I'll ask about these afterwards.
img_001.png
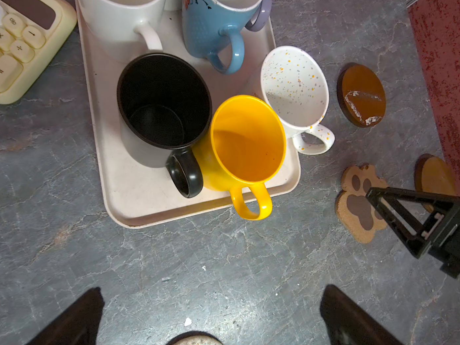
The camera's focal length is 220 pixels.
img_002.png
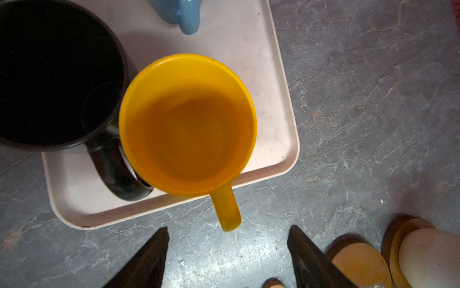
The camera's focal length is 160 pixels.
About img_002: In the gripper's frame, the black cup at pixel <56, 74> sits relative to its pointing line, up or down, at 0.075 m up.
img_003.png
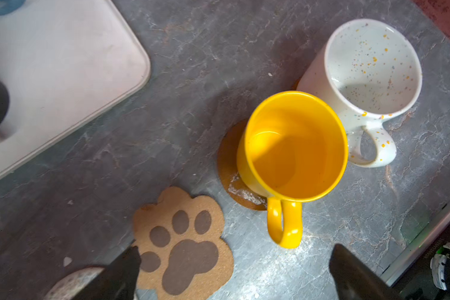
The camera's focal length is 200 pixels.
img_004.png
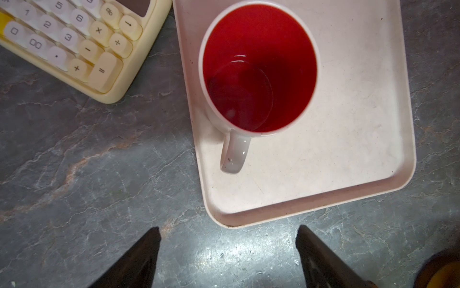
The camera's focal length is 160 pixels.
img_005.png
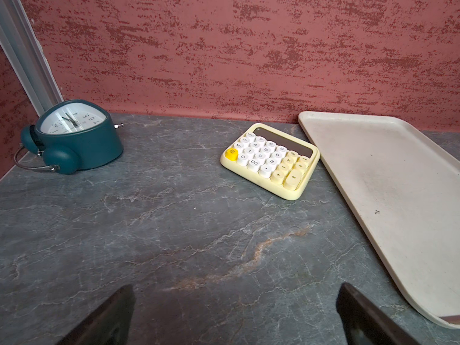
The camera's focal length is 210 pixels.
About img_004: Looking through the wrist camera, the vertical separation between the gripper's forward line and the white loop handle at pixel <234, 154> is 0.026 m up.
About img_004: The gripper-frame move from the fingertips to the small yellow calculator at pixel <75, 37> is 0.138 m left, 0.102 m up and 0.113 m forward.
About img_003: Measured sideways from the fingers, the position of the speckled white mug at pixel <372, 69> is 0.154 m right.
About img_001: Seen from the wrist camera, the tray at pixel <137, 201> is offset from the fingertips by 0.085 m left.
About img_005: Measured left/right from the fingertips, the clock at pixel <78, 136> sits 0.185 m left.
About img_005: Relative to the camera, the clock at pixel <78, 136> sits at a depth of 0.246 m.
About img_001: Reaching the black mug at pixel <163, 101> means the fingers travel 0.056 m left, 0.036 m up and 0.219 m forward.
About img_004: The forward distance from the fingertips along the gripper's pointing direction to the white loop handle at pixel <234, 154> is 0.043 m.
